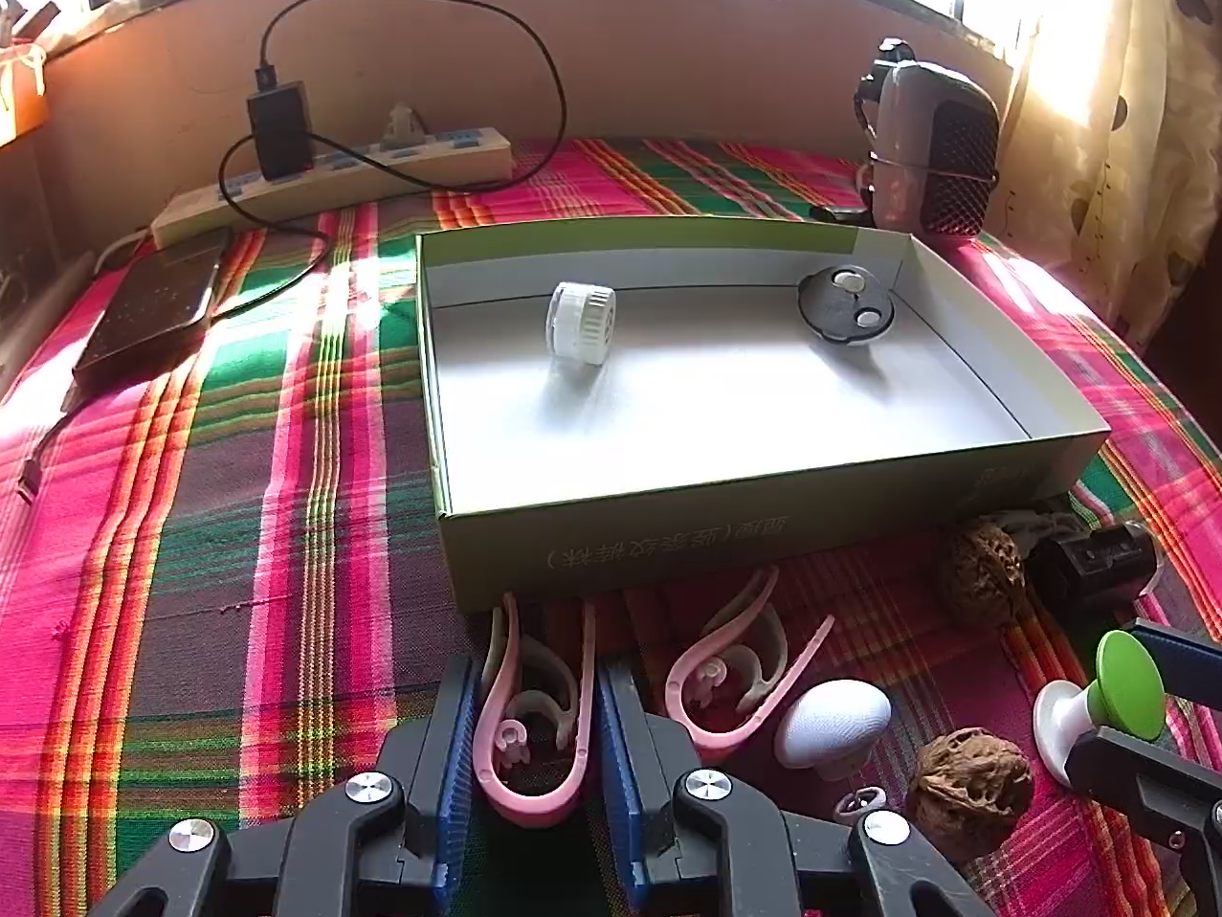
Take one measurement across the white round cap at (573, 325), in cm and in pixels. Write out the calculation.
Real size ≈ 2.2 cm
Edge pixels: (546, 321), (612, 332)
Size in pixels = √((612 − 546)² + (332 − 321)²) = 67 px
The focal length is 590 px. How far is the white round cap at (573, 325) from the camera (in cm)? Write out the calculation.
Distance = focal length × real size ÷ size in pixels = 590 × 2.2 ÷ 67 = 19.4 cm
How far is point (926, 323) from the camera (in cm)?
23.3
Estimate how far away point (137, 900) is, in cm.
5.0
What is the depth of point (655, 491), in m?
0.116
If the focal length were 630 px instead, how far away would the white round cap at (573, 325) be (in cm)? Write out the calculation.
Distance = focal length × real size ÷ size in pixels = 630 × 2.2 ÷ 67 = 20.7 cm
